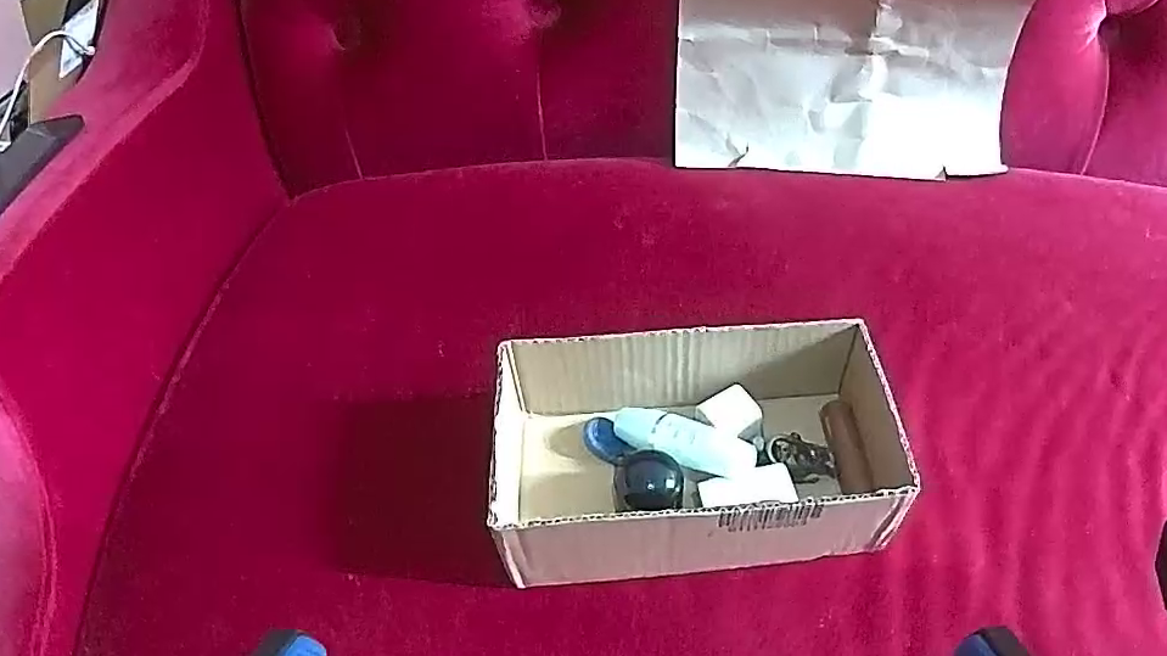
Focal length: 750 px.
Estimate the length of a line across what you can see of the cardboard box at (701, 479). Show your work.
Real span ≈ 13.6 cm
Opposite edges: (692, 329), (707, 569)
Apparent span = √((707 - 692)² + (569 - 329)²) = 240 px
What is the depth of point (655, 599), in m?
0.397
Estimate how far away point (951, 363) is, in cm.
49.0
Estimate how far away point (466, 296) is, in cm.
53.7
